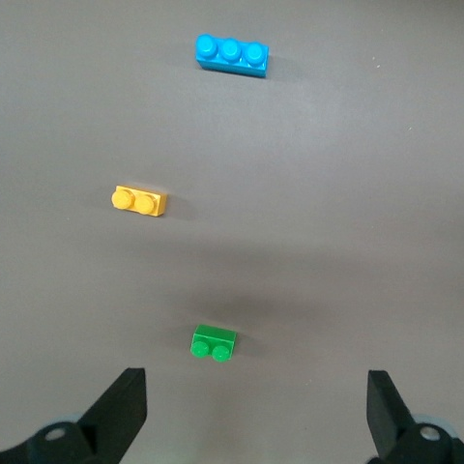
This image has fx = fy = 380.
Reading the camera's view from left to right, is the gripper reached before the green brick near [212, 340]?
=> No.
To centre the yellow block near [145, 202] in the photo, should the camera be panned left or right?
=> Left.
Gripper shoves the yellow block near [145, 202] sideways, camera view: which way does it go, left or right?
=> Left.
